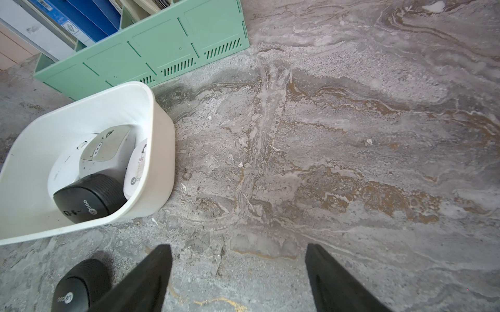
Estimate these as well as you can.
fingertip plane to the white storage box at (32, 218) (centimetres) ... 11.5
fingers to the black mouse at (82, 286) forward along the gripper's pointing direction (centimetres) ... 4.8
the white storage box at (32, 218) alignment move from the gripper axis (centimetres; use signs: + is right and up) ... (-29.2, -9.7)
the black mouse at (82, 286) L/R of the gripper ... left
